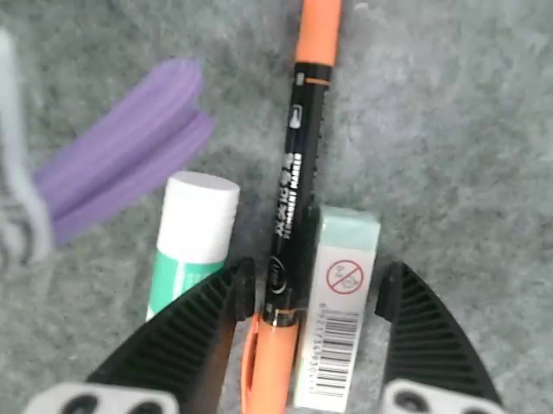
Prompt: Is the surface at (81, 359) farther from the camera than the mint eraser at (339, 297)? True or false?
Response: true

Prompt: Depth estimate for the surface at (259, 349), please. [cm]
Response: It's 12.2 cm away.

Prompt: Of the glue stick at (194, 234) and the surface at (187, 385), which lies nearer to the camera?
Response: The surface at (187, 385), I think.

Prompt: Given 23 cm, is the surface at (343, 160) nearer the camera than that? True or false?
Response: true

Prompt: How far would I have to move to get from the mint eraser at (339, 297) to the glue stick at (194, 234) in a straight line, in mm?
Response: Around 44 mm, point to point.

